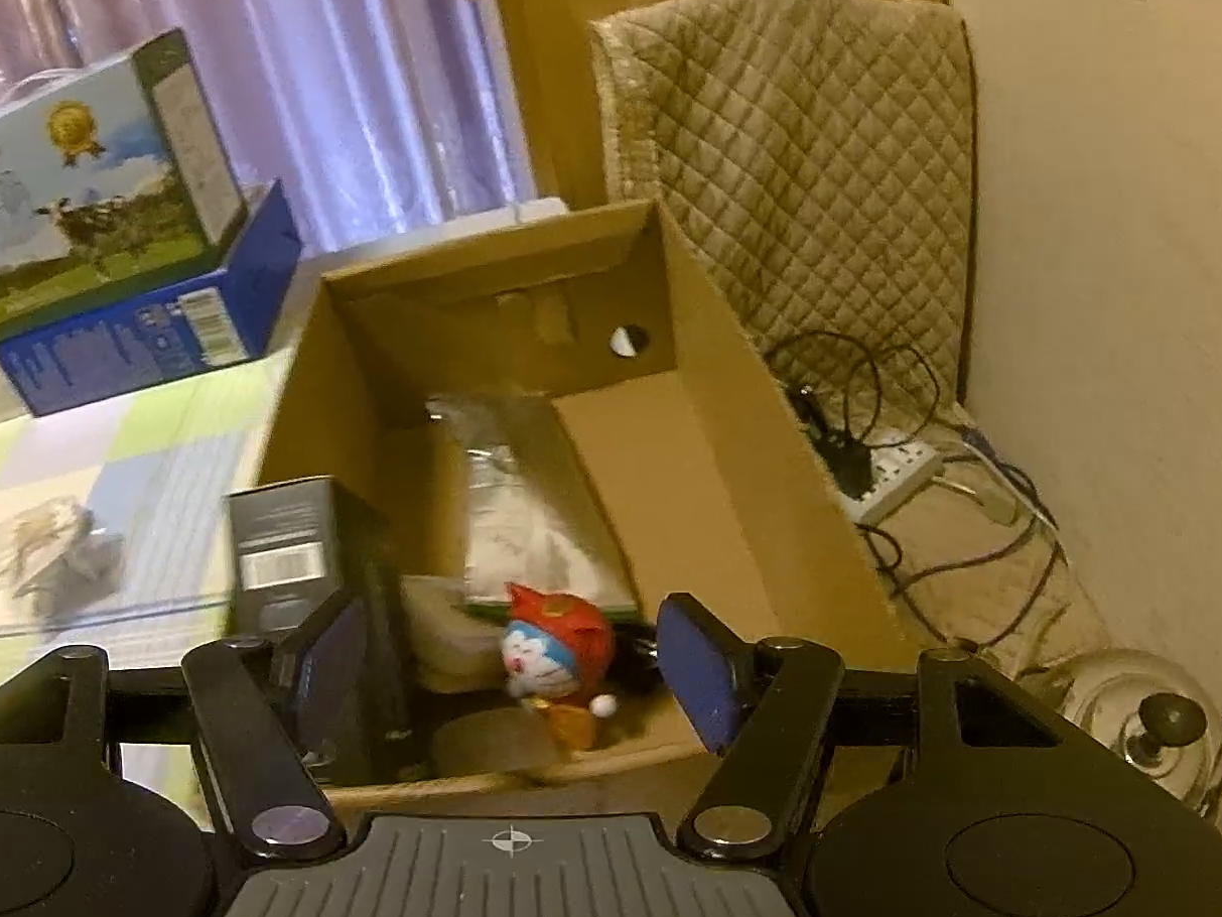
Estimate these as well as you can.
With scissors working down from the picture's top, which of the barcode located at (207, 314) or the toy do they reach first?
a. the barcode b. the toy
a
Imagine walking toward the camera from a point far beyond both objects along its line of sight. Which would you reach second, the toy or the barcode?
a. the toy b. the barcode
a
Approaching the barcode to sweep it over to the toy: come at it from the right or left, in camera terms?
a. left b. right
a
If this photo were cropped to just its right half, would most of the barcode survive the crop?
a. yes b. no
b
